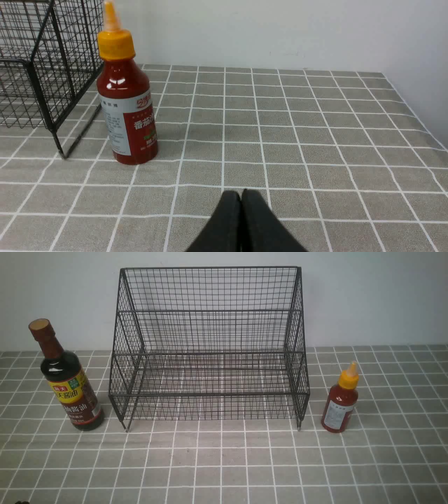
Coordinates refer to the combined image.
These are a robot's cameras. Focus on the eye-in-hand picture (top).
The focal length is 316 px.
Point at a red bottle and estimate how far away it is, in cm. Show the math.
Pixel: (127, 112)
Endpoints: (97, 88), (147, 76)
Apparent size = √((147 − 97)² + (88 − 76)²) = 51 px
Physical size ≈ 5.1 cm
Distance = focal length × physical size ÷ apparent size = 316 × 5.1 ÷ 51 = 31.6 cm
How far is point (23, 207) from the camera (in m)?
0.316
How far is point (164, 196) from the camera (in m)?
0.339
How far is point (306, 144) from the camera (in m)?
0.433
